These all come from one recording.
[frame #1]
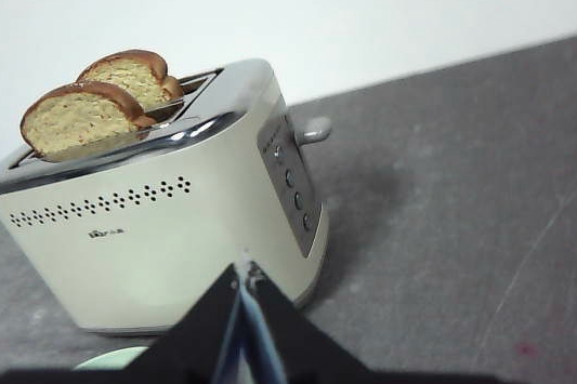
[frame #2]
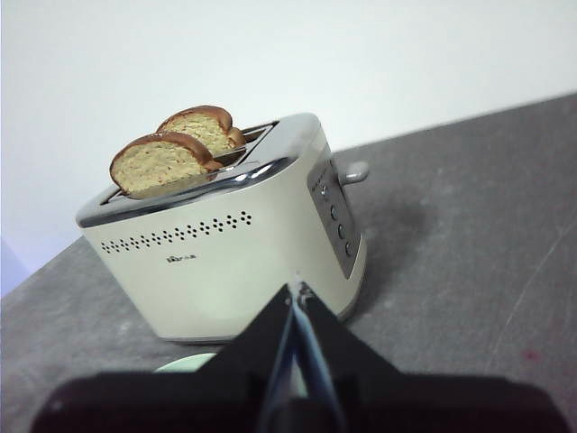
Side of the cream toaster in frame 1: left.
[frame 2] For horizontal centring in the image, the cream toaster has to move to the right.
